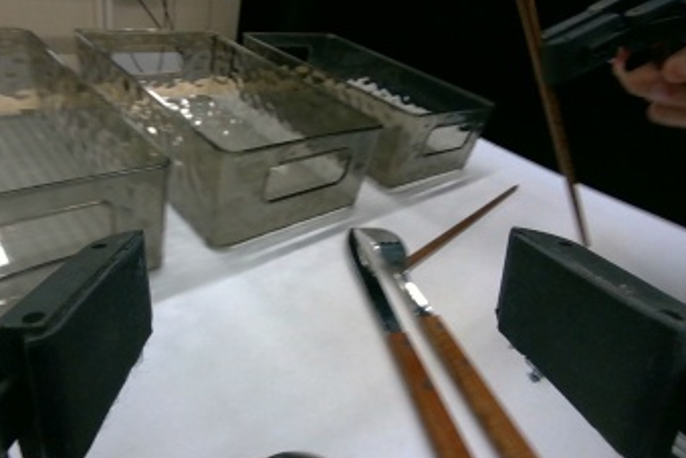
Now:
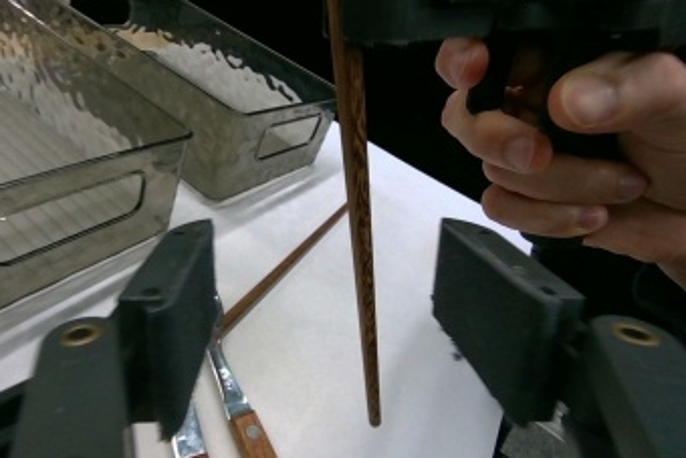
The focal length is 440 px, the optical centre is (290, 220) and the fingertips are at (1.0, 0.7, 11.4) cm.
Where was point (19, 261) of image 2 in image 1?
[277, 201]
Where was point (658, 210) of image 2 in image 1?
out of view
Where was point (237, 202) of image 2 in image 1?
[403, 191]
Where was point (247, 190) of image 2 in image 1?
[411, 182]
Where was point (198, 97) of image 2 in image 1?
[379, 105]
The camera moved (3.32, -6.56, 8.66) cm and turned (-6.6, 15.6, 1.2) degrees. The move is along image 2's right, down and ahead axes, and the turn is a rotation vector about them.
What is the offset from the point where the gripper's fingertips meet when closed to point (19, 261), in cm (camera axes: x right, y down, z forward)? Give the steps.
Same point in image 1: (277, 201)
Lens distortion: small
Corrected for the turn = (277, 201) rotated by (6.6, -15.6, -1.2) degrees = (151, 149)
Disparity in x = 151 - 19 = 132 px
Pixels from centre = 151 - 290 = -139 px
Depth = (focal length * move right - pixels from centre * move ahead) / disparity = (440 * 3.32 - (-139) * 8.66) / 132 = (1460.8 - (-1203.74)) / 132 = 2664.54 / 132 = 20.2 cm
Right of the camera ≈ -12.6 cm
Down from the camera ≈ 1.9 cm
From the fingertips = (right, down, depth) - fingertips = (-12.6, 1.9, 20.2) - (1.0, 0.7, 11.4) = (-13.6, 1.2, 8.8) cm
Between the fingers? no
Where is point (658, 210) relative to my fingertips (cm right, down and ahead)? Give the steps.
Same point in image 1: out of view, so can't triangulate
Depth ≈ 16.1 cm
Right of the camera ≈ 13.7 cm
Down from the camera ≈ -0.4 cm
From the fingertips = (right, down, depth) - fingertips = (13.7, -0.4, 16.1) - (1.0, 0.7, 11.4) = (12.7, -1.1, 4.7) cm
Between the fingers? no
